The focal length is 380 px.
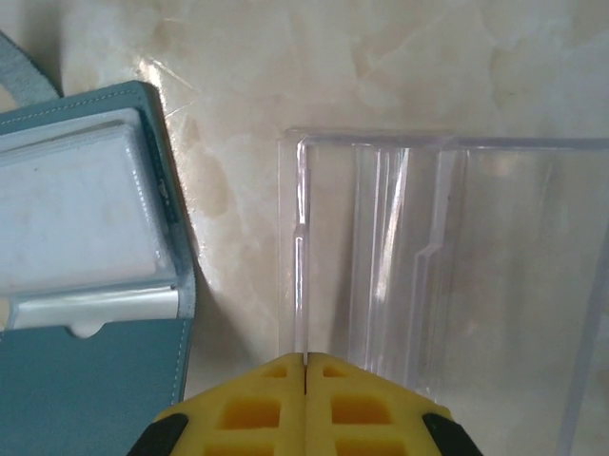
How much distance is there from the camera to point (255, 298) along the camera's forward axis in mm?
160

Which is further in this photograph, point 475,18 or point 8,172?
point 8,172

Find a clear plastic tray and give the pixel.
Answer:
(381,218)

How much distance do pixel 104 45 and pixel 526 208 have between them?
0.171 m

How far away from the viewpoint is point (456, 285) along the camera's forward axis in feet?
0.464

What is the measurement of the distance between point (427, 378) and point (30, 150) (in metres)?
0.188

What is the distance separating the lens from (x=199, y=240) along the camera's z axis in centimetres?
15.9

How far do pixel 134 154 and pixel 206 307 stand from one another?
0.071m

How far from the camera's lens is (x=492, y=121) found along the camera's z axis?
0.125 metres

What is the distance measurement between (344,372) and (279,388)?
0.049ft

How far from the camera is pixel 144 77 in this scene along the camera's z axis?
0.146 m

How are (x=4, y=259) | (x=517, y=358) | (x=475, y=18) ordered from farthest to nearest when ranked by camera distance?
(x=4, y=259) > (x=517, y=358) > (x=475, y=18)

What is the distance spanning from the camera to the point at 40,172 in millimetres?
151

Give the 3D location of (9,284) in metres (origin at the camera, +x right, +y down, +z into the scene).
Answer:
(-0.134, 0.024, 0.169)

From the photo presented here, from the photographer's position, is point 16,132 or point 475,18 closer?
point 475,18

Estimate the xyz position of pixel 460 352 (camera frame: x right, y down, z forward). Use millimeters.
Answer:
(62, 48, 148)

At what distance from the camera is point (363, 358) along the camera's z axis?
0.157m

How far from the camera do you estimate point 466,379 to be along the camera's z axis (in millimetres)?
150
